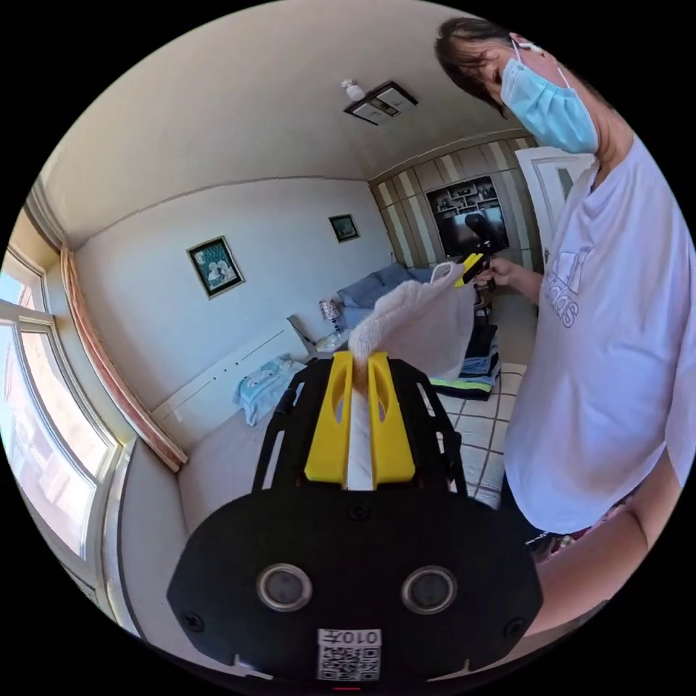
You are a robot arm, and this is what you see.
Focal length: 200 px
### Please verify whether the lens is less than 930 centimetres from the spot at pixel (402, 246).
Yes

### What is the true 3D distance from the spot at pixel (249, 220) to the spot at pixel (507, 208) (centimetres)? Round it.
~447 centimetres

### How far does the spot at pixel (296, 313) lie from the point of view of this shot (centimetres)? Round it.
~280 centimetres

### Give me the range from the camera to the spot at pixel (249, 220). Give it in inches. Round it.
~88 inches

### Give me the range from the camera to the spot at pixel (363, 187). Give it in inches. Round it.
~142 inches

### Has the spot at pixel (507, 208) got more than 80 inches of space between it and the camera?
Yes

